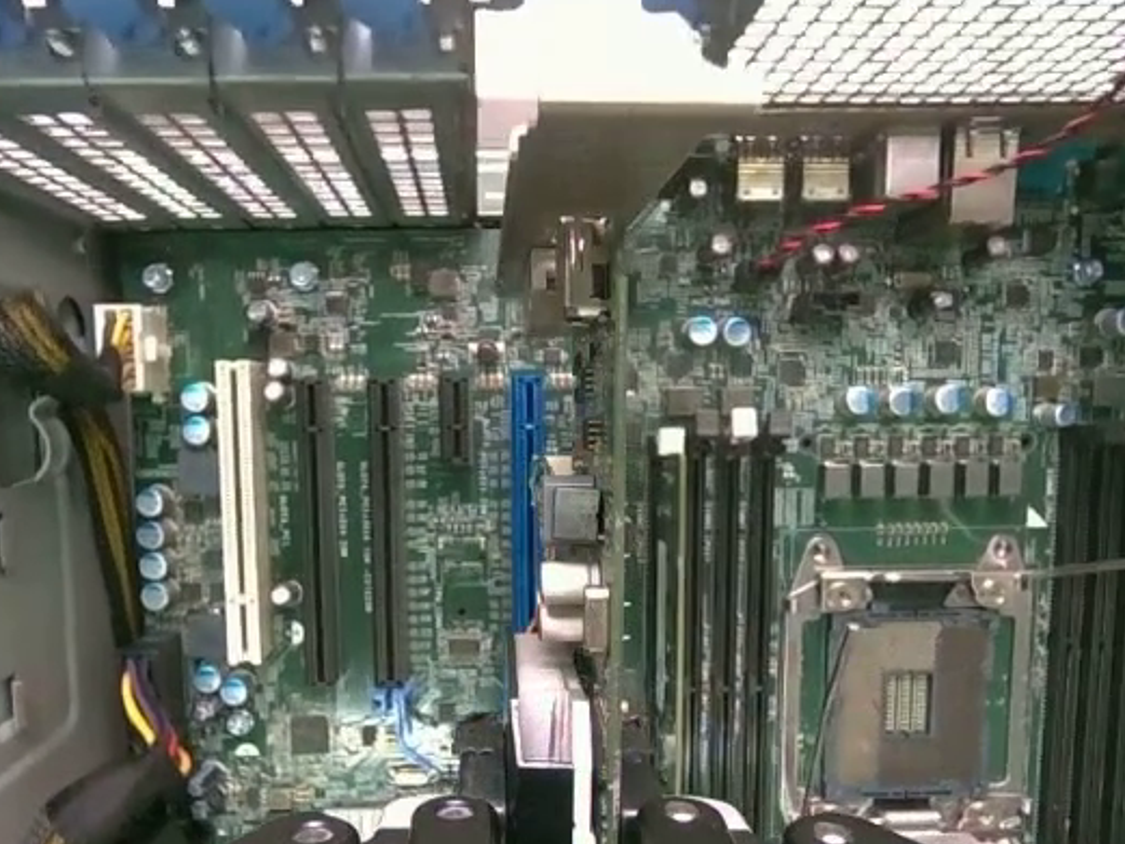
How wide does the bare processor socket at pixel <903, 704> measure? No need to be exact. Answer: 3 in
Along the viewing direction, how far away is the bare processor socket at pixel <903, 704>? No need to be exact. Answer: 10 in
